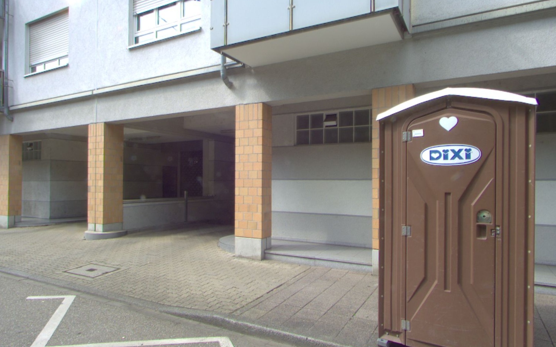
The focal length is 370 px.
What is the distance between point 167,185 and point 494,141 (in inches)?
626

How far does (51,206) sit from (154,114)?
682cm

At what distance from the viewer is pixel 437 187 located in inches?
123

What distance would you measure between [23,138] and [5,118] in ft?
2.65

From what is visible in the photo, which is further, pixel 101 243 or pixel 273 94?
pixel 101 243

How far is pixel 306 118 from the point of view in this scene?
7.91 m

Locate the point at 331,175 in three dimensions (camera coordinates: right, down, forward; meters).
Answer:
(1.07, 0.04, 7.51)

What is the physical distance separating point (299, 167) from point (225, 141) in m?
6.14

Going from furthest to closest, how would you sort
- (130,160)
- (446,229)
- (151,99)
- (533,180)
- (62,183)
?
1. (130,160)
2. (62,183)
3. (151,99)
4. (446,229)
5. (533,180)

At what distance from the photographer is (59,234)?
9237mm

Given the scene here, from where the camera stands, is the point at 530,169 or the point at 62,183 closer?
the point at 530,169

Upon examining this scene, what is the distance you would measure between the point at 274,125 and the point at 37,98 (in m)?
7.39

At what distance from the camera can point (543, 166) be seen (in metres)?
2.93

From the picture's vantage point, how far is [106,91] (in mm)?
8641

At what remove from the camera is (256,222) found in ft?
22.2

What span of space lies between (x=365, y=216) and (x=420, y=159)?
4.10 metres

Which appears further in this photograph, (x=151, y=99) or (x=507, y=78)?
(x=151, y=99)

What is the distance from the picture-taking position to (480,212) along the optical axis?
117 inches

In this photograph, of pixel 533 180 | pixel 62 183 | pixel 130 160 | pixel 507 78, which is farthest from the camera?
pixel 130 160

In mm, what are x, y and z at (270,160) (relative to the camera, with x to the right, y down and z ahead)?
(-158, -243, 6971)

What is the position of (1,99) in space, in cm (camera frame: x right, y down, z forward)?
(-854, -220, 1083)

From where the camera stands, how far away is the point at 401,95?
5.62 m

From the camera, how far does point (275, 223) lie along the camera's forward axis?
8.02 meters
